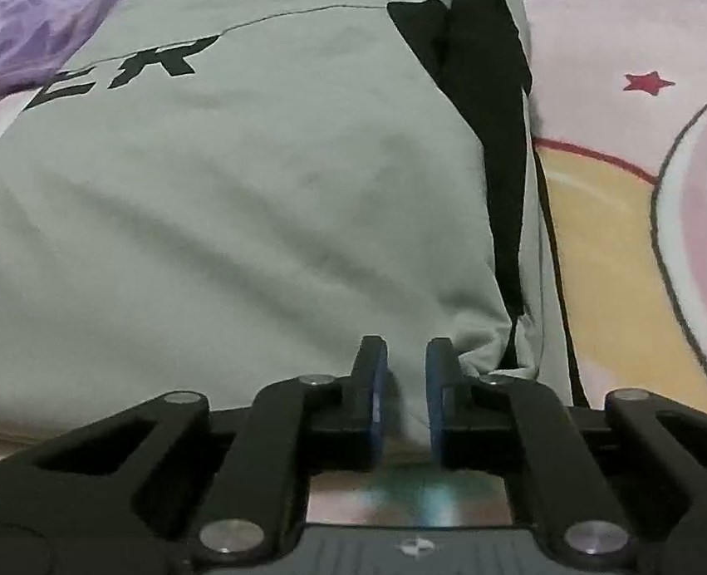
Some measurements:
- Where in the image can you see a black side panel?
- (x=497, y=120)
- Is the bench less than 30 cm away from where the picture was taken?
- Can't see any bench
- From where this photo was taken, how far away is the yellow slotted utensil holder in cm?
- Yellow slotted utensil holder not found
